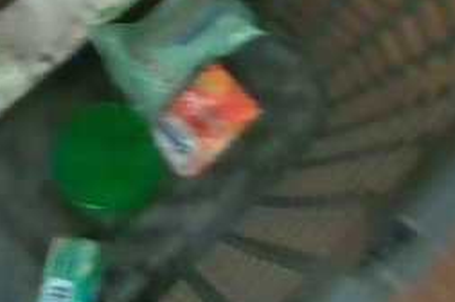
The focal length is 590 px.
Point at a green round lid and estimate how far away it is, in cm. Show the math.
Pixel: (107, 157)
Edges: (107, 103), (107, 214)
Size in the image = 214 - 103 = 111 px
Real size ≈ 6.7 cm
Distance from the camera = focal length × real size / size in the image = 590 × 6.7 / 111 = 35.6 cm
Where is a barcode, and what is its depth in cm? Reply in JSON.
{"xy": [58, 290], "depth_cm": 35.7}
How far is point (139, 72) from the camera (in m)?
0.40
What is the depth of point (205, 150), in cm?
41.8
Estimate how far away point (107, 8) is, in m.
0.41
